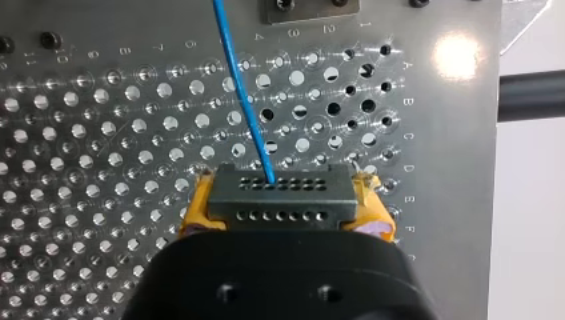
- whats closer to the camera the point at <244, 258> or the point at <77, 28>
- The point at <244, 258>
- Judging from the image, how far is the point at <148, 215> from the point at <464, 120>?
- 20.7 cm
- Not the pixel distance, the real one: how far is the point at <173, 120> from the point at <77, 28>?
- 7.6 cm
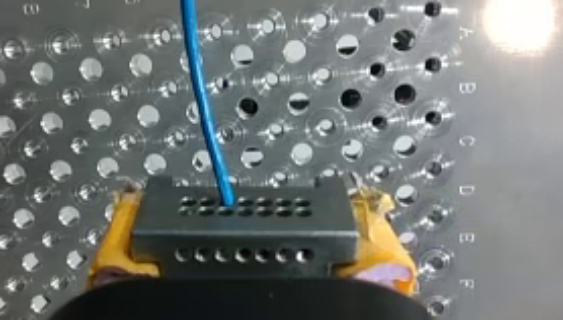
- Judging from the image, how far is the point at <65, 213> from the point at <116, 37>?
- 7.8 cm
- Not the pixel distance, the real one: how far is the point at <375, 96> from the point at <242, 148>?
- 5.6 cm
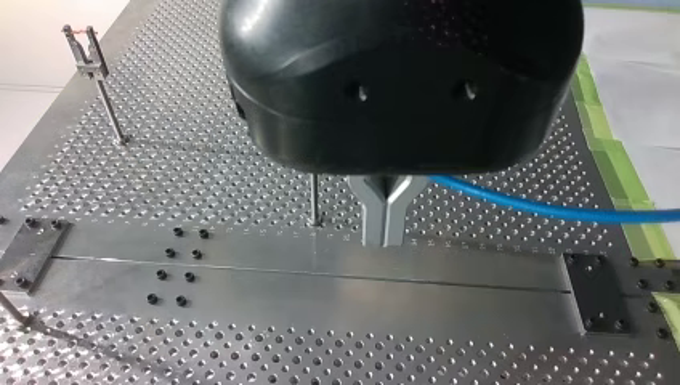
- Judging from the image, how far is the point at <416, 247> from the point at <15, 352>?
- 42.4 cm
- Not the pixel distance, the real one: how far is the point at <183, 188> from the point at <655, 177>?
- 62.5 cm
